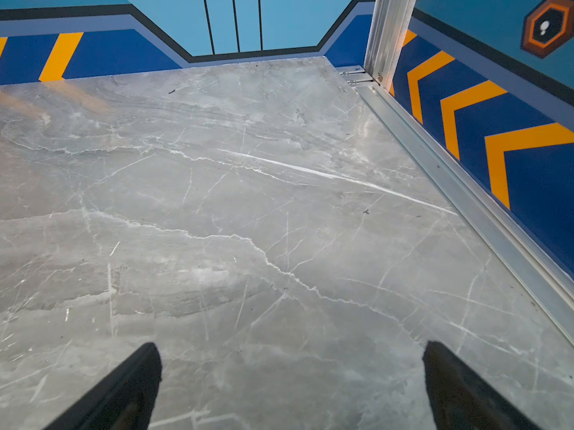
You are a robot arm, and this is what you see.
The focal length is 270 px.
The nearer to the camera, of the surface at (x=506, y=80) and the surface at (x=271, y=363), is the surface at (x=271, y=363).
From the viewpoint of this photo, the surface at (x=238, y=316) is 17.5 cm away.
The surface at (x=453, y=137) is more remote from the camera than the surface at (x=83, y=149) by 7.1 cm.
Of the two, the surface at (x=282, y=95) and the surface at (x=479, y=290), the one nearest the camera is the surface at (x=479, y=290).
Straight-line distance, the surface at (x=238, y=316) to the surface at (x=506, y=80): 33.5 cm.
